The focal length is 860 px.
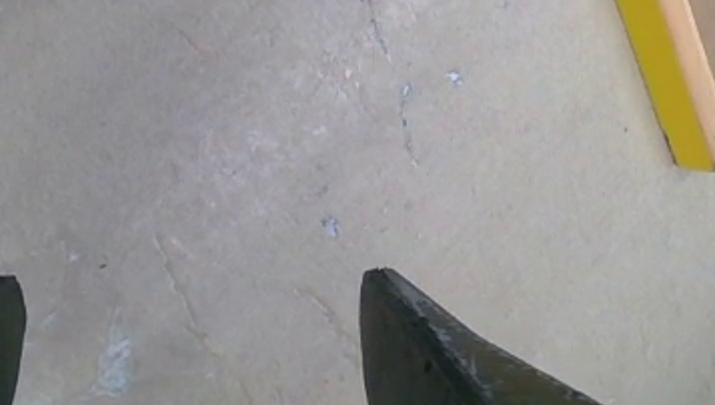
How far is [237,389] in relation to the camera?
297 mm

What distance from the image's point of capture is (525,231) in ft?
1.155

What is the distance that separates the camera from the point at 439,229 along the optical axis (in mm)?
329

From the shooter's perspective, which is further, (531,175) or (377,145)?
(531,175)

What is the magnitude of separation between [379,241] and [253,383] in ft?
0.220

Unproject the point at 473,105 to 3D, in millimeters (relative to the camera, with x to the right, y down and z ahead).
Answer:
(42, -36, 326)

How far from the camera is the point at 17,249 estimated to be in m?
0.247

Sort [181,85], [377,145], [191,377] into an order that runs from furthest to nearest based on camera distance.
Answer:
[377,145] > [191,377] > [181,85]

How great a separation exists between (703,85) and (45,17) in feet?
0.852

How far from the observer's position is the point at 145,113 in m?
0.259

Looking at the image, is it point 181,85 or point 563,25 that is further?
point 563,25

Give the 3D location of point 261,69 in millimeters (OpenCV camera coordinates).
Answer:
(-32, -43, 277)

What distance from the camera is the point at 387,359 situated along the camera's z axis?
0.420 feet

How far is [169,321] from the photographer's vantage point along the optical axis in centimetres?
27.8

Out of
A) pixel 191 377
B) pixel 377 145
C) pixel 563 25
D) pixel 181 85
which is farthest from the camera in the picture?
pixel 563 25

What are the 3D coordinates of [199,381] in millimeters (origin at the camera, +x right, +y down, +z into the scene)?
(-54, 60, 288)

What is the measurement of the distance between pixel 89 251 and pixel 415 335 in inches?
6.73

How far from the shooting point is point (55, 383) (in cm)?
26.1

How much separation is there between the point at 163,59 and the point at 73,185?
4.8cm

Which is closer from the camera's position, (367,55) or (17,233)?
(17,233)

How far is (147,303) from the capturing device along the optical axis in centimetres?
27.3

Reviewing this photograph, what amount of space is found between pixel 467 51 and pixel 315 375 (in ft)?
0.425

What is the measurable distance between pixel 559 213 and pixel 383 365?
243 mm
